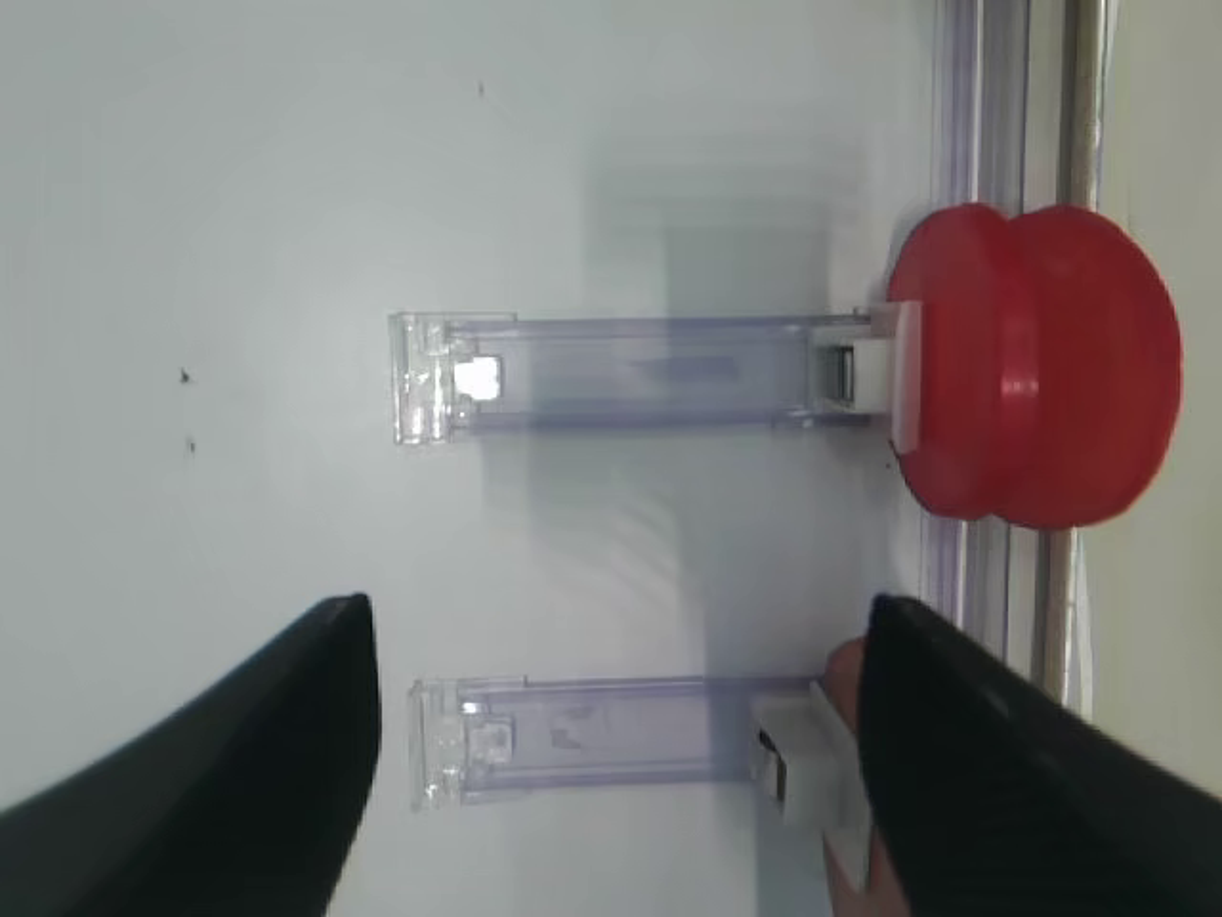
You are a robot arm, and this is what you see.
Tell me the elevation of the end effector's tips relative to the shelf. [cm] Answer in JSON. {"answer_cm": 17.0}
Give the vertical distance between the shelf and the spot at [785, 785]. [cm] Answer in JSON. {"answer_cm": 4.1}
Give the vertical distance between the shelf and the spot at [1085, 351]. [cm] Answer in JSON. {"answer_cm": 7.3}
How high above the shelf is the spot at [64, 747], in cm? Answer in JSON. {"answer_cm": 0.0}
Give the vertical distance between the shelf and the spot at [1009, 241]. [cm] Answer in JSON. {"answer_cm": 7.2}
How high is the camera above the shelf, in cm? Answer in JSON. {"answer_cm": 28.6}
